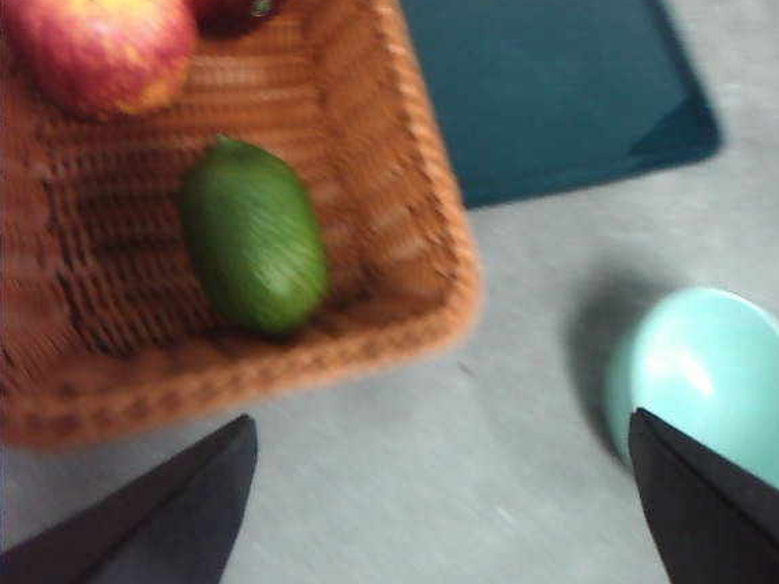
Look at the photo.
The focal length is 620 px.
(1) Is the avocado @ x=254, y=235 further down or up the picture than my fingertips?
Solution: Up
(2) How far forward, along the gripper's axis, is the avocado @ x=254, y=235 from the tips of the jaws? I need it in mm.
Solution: 129mm
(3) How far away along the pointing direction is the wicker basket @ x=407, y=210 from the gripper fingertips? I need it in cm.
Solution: 18.0cm
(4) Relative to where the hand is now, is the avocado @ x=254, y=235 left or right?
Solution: Left
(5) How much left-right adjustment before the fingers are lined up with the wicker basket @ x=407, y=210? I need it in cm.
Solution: Left 1.9cm
